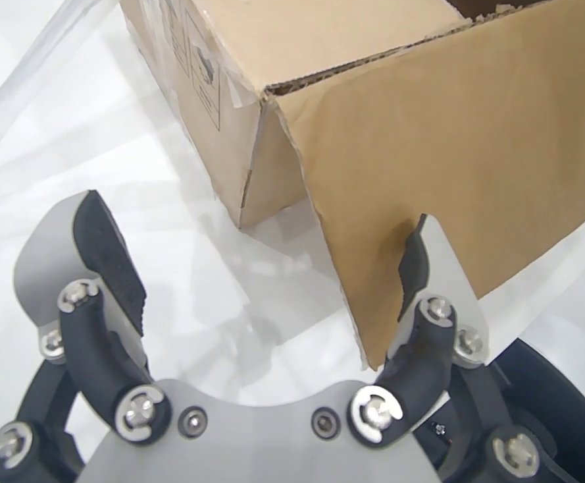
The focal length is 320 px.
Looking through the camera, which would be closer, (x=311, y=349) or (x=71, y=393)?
(x=71, y=393)

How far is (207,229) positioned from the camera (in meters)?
0.25

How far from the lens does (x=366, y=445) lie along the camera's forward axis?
0.06 metres

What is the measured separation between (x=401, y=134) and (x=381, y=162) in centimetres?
1.3

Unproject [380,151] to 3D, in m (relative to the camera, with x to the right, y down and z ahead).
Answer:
(0.032, -0.033, 0.117)

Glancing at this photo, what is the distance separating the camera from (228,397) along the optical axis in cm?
22.5

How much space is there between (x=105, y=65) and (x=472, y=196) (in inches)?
12.49

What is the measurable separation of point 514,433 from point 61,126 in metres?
0.33

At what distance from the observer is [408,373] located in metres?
0.08

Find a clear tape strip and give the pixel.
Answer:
(10, 109)

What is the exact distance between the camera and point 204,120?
6.88 inches

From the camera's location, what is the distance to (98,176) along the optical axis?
9.31 inches

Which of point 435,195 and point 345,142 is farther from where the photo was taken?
point 435,195

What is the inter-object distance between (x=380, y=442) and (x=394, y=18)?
142 mm

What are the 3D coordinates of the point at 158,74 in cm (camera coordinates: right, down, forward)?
(-11.0, -13.8, 23.5)

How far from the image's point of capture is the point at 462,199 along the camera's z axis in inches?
5.79

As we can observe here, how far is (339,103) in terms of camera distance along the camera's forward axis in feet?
0.34

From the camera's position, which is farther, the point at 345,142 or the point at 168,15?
the point at 168,15
